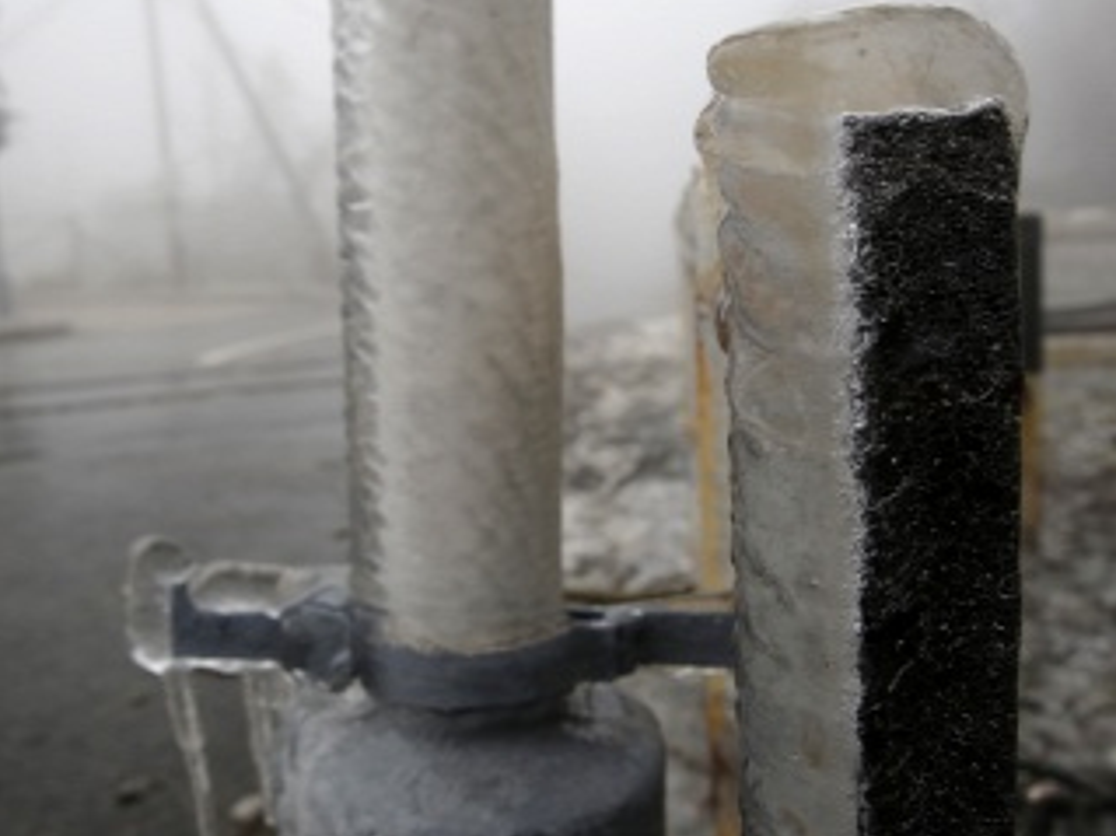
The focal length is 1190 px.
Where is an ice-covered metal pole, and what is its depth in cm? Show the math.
Position in the image: (869, 421)
Endpoints: (862, 15), (883, 834)
Size in the image = sqrt((883 - 862)^2 + (834 - 15)^2) = 819 px
Real size ≈ 32.9 cm
Depth = focal length * real size / size in the image = 1190 * 32.9 / 819 = 47.8 cm
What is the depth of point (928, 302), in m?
0.462
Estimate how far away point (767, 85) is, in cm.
48.8
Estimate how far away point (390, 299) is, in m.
0.694
